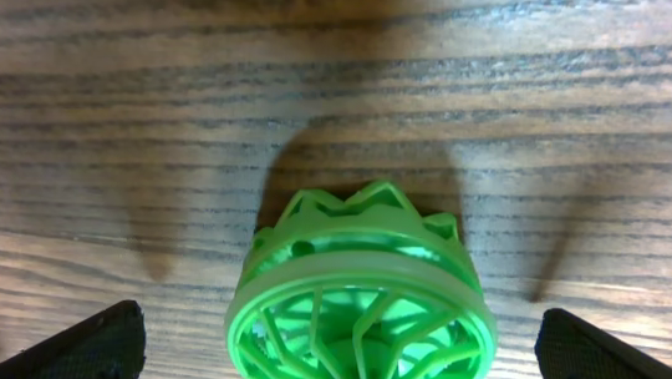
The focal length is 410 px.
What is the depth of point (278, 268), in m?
0.07
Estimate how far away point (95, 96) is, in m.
0.07
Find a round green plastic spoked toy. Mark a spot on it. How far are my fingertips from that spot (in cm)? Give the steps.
Where the fingertips would meet: pixel (338, 321), depth ≈ 9.5 cm
Round green plastic spoked toy: pixel (360, 319), depth ≈ 6.9 cm
Forward = object depth - fingertip depth = 6.9 - 9.5 = -2.6 cm
Right of the fingertips ≈ 0.4 cm
Down from the fingertips ≈ -1.0 cm
Straight-line distance = sqrt(forward^2 + right^2 + down^2) = sqrt((-2.6)^2 + 0.4^2 + (-1.0)^2) = 2.8 cm
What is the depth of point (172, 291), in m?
0.11
